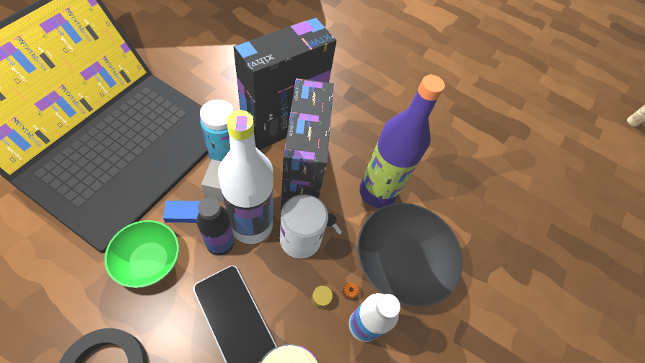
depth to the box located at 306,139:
22.1 in.
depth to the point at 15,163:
26.6 in.
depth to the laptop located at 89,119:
29.6 in.
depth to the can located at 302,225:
23.3 in.
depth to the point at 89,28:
28.3 in.
